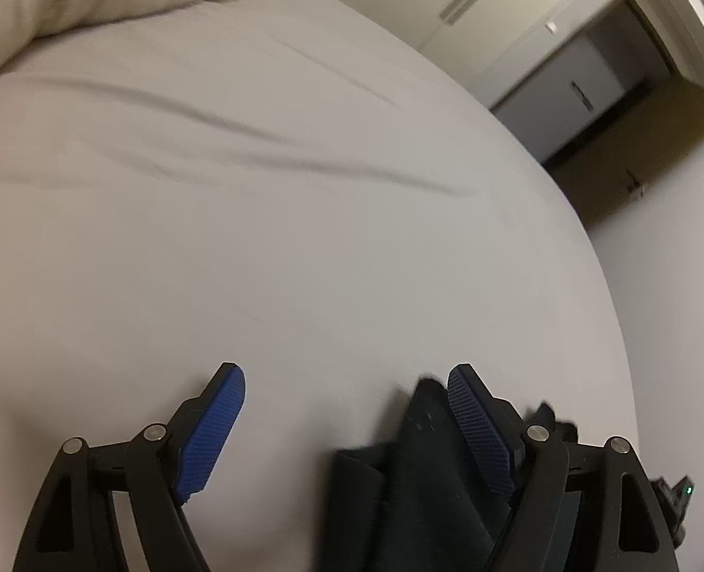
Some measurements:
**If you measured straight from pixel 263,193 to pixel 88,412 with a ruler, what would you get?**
18.7 cm

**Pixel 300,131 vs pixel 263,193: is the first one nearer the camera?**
nope

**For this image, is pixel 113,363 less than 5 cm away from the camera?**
nope

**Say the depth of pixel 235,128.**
24.8 cm

